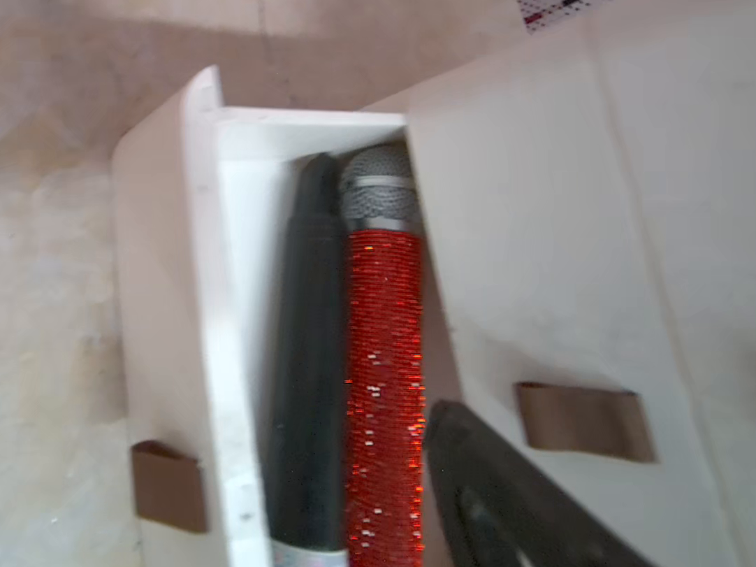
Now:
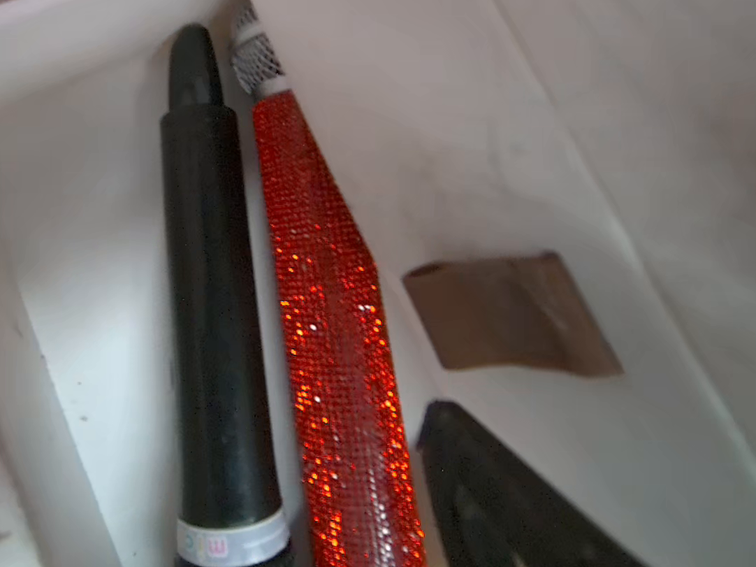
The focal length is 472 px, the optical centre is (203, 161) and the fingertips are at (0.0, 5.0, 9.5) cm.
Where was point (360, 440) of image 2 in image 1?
[395, 511]
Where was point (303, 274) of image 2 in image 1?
[371, 370]
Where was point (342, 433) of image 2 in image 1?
[382, 501]
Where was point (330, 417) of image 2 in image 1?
[375, 485]
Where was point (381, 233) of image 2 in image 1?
[479, 360]
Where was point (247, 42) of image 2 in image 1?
[371, 187]
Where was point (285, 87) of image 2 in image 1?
[393, 228]
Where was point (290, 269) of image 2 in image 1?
[362, 362]
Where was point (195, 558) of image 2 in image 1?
out of view
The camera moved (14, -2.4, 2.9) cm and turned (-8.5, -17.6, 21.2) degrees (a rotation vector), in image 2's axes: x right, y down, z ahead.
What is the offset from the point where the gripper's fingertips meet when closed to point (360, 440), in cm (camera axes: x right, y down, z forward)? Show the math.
Same point in image 1: (395, 511)
Lens distortion: small
Corrected for the turn = (395, 511) rotated by (8.5, 17.6, -21.2) degrees = (692, 350)
Parallax in x = 692 - 360 = 332 px
Pixels from centre = 692 - 203 = 489 px
Depth = (focal length · move right - pixels from centre · move ahead) / parallax = (472 · 14 - 489 · 2.9) / 332 = (6608 - 1418.1) / 332 = 5189.9 / 332 = 15.6 cm
Right of the camera ≈ 5.2 cm
Down from the camera ≈ 8.7 cm
Offset = (right, down, depth) - fingertips = (5.2, 8.7, 15.6) - (0.0, 5.0, 9.5) = (5.2, 3.7, 6.1) cm
Is that point where the fingertips would close? no
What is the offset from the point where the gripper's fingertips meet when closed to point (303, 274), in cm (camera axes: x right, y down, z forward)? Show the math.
Same point in image 1: (371, 370)
Lens distortion: small
Corrected for the turn = (371, 370) rotated by (8.5, 17.6, -21.2) degrees = (611, 211)
Parallax in x = 611 - 303 = 308 px
Pixels from centre = 611 - 203 = 408 px
Depth = (focal length · move right - pixels from centre · move ahead) / parallax = (472 · 14 - 408 · 2.9) / 308 = (6608 - 1183.2) / 308 = 5424.8 / 308 = 17.6 cm
Right of the camera ≈ 3.7 cm
Down from the camera ≈ 4.0 cm
Offset = (right, down, depth) - fingertips = (3.7, 4.0, 17.6) - (0.0, 5.0, 9.5) = (3.7, -1.0, 8.1) cm
Is that point where the fingertips would close? no
